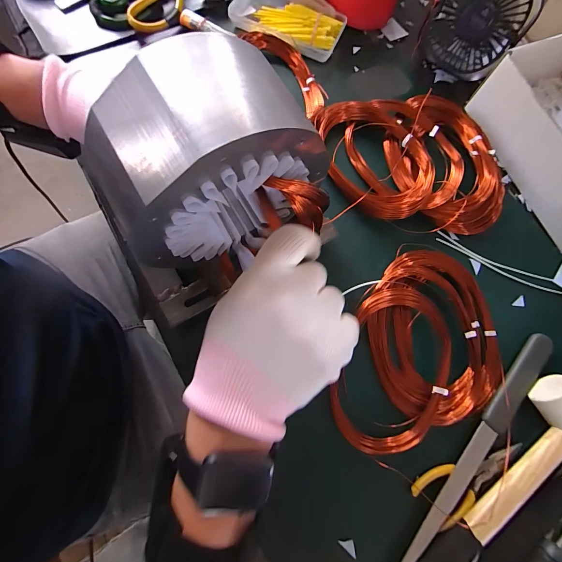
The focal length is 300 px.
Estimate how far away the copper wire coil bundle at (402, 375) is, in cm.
31.3
